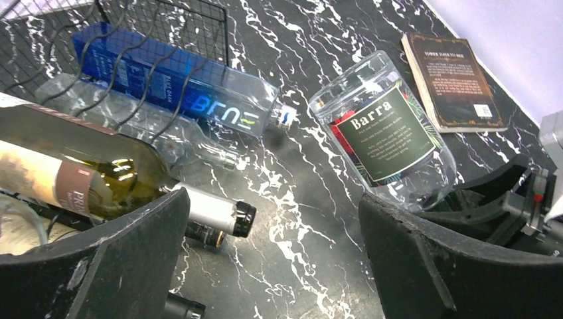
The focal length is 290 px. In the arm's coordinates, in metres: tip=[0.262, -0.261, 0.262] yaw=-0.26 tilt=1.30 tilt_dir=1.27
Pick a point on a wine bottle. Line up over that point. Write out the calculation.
Wine bottle: at (75, 165)
Spot straight below the gripper: (245, 253)
Error right in the image ~ -0.137 m
Error up in the image ~ 0.039 m
Image right, in the arm's axes = (cos(yaw), sin(yaw)) = (cos(-0.26), sin(-0.26)) = (0.966, -0.257)
Image up, in the arm's axes = (-sin(yaw), cos(yaw)) = (0.257, 0.966)
Move = error right * image right + error up * image up = -0.137 * (0.966, -0.257) + 0.039 * (0.257, 0.966) = (-0.122, 0.073) m
New position = tip + move = (0.262, -0.261) + (-0.122, 0.073) = (0.140, -0.188) m
Length of the move = sqrt((-0.122)**2 + 0.073**2) = 0.142 m
Already lined up (within 0.02 m)? 0.142 >= 0.02, so no
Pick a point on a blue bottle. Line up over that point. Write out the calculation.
Blue bottle: at (229, 96)
Spot straight below the gripper: (245, 253)
Error right in the image ~ -0.032 m
Error up in the image ~ 0.188 m
Image right, in the arm's axes = (cos(yaw), sin(yaw)) = (cos(-0.26), sin(-0.26)) = (0.966, -0.257)
Image up, in the arm's axes = (-sin(yaw), cos(yaw)) = (0.257, 0.966)
Move = error right * image right + error up * image up = -0.032 * (0.966, -0.257) + 0.188 * (0.257, 0.966) = (0.017, 0.190) m
New position = tip + move = (0.262, -0.261) + (0.017, 0.190) = (0.279, -0.071) m
Length of the move = sqrt(0.017**2 + 0.190**2) = 0.191 m
Already lined up (within 0.02 m)? 0.191 >= 0.02, so no
